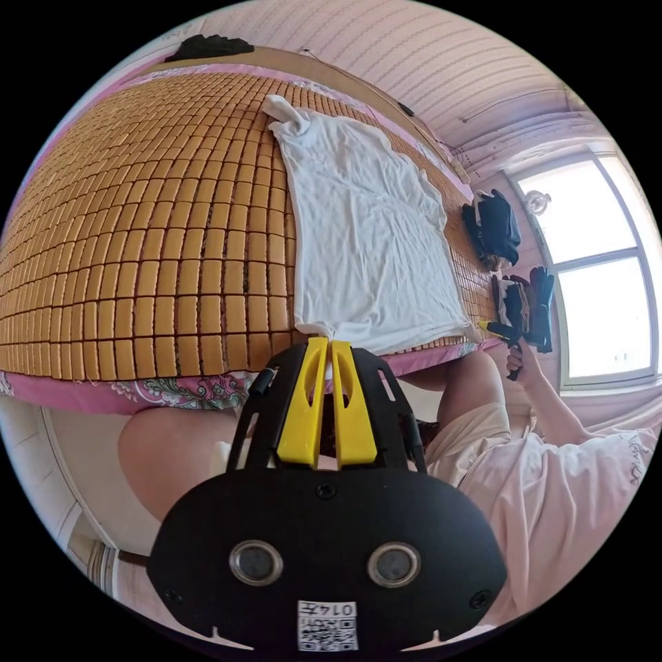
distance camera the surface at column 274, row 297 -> About 217 millimeters
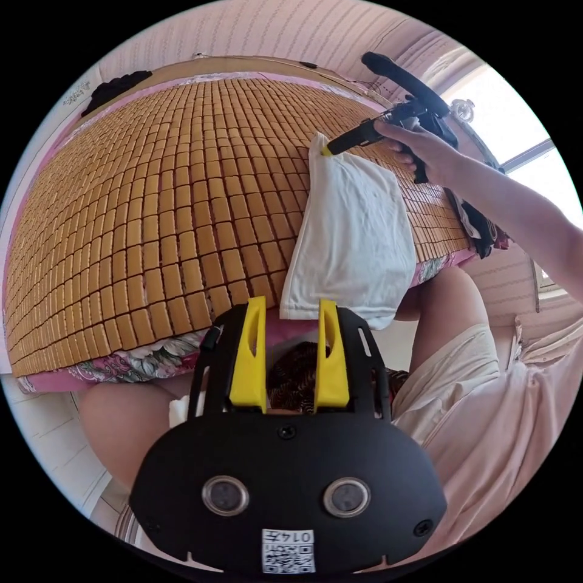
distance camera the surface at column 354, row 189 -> About 277 millimeters
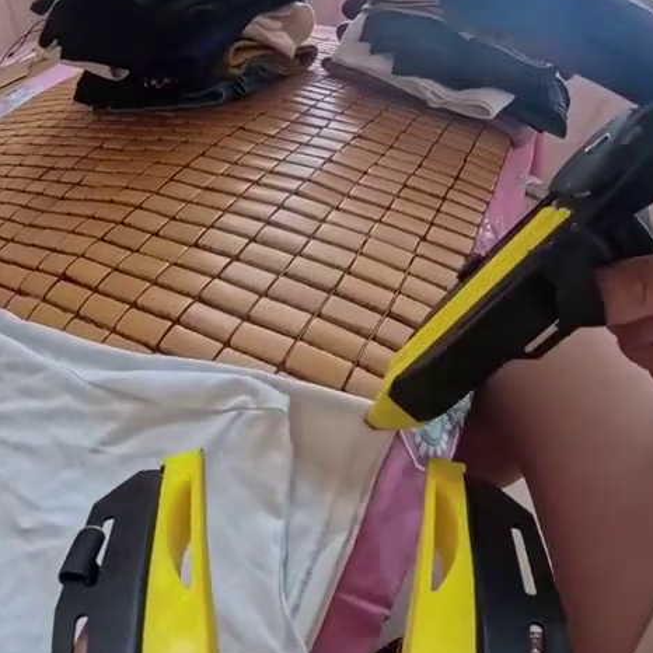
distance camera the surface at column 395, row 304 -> About 301 millimeters
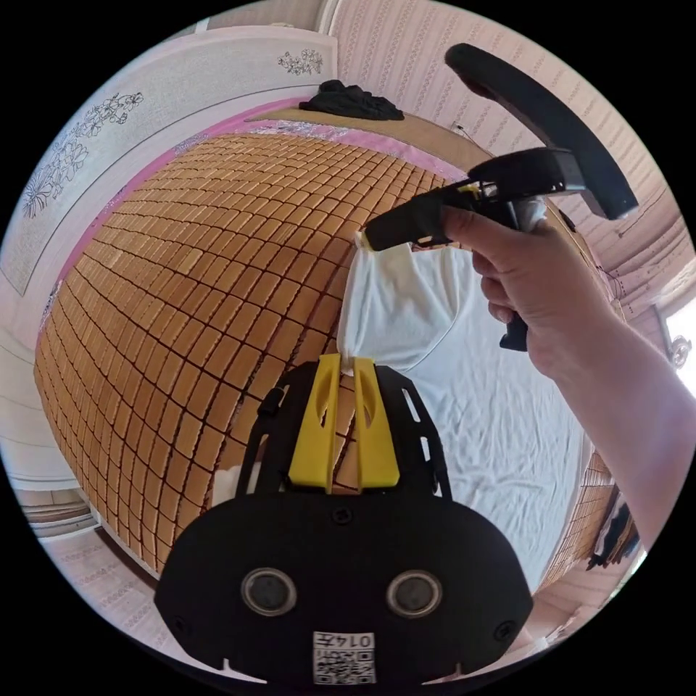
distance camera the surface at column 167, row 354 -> About 169 millimeters
